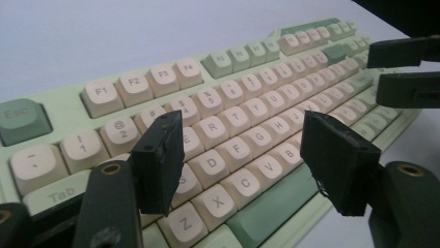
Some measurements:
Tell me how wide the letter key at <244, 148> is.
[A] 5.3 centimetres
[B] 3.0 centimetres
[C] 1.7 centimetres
C
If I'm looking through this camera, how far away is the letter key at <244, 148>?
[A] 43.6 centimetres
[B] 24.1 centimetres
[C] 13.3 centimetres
C
